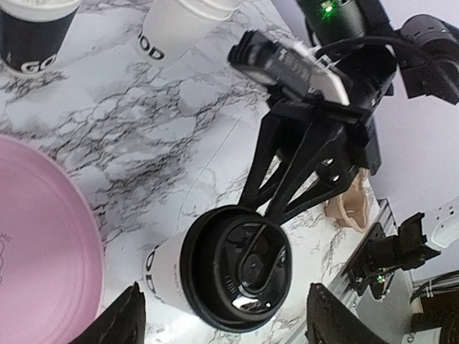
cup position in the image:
(x=226, y=270)
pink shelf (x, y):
Not in frame
